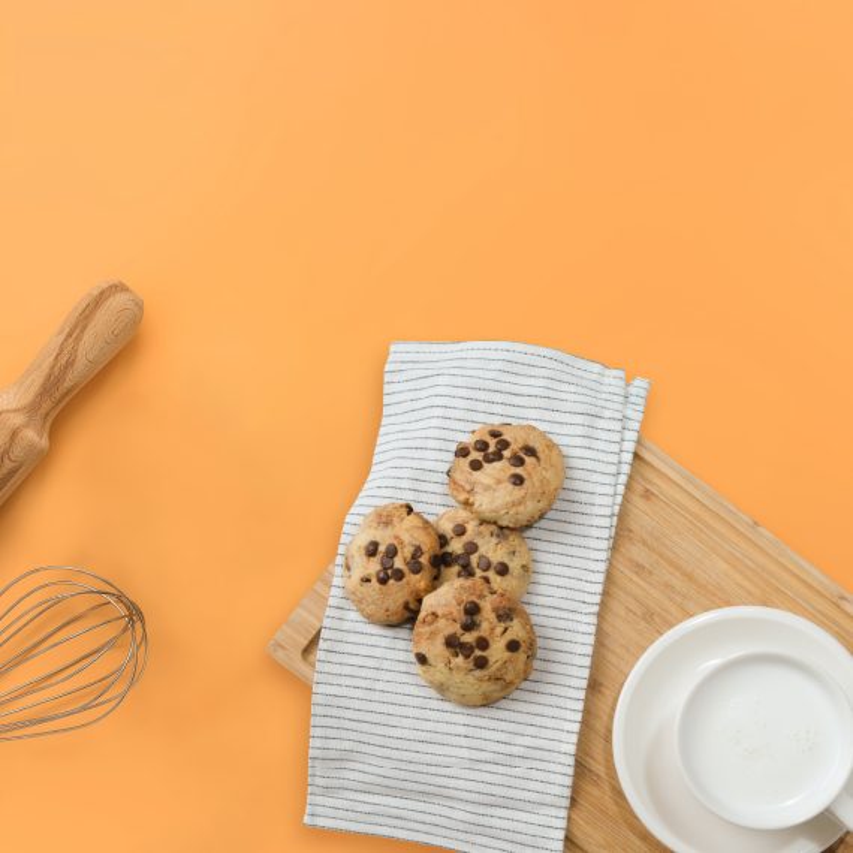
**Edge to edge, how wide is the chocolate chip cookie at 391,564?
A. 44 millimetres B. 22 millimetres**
A

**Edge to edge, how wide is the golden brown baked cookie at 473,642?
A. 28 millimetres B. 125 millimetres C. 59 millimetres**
C

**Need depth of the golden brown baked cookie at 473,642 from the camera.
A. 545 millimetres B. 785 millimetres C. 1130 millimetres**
B

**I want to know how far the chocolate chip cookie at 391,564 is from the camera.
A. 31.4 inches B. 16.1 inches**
A

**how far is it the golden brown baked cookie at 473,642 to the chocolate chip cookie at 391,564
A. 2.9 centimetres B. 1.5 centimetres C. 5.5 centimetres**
C

